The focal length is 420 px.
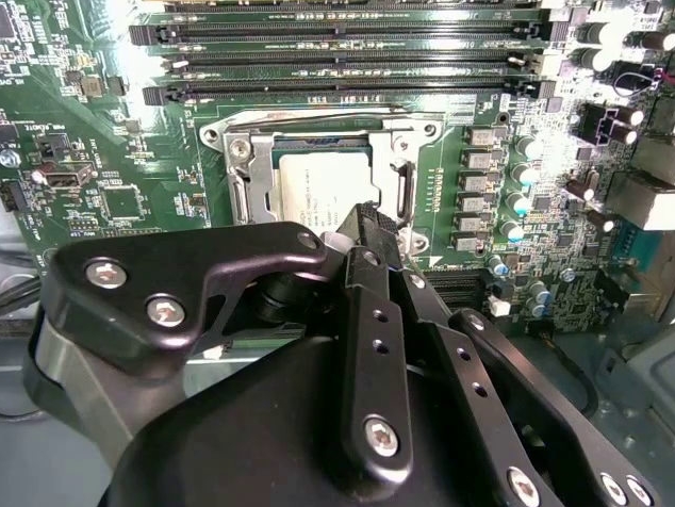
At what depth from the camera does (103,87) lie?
167mm

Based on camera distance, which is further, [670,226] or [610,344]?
[610,344]

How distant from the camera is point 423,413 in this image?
0.082m

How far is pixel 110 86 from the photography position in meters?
0.167

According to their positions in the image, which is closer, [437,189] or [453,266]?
[437,189]

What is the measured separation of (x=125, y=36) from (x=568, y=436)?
0.191 metres

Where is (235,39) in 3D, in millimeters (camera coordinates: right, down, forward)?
(-39, -81, 159)

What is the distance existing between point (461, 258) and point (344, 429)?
165 mm

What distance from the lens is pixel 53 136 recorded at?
0.175m

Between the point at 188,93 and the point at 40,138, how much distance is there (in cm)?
6.7

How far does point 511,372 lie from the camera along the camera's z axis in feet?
0.334

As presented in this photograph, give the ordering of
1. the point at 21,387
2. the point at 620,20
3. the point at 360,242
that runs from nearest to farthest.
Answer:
1. the point at 360,242
2. the point at 620,20
3. the point at 21,387

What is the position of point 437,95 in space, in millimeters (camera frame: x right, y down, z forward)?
(41, -66, 175)

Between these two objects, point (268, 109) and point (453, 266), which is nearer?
point (268, 109)

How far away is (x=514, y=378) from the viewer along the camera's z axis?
0.331ft

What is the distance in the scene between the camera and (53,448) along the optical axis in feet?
0.606

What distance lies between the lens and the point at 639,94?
177 millimetres

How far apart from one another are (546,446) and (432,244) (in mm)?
128

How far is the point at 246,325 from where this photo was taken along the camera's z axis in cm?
11.0

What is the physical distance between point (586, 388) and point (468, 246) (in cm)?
8.9

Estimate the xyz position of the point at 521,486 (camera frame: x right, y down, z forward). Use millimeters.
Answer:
(29, 36, 65)

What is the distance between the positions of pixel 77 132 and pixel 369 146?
0.405 feet

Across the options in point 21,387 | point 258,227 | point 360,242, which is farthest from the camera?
point 21,387
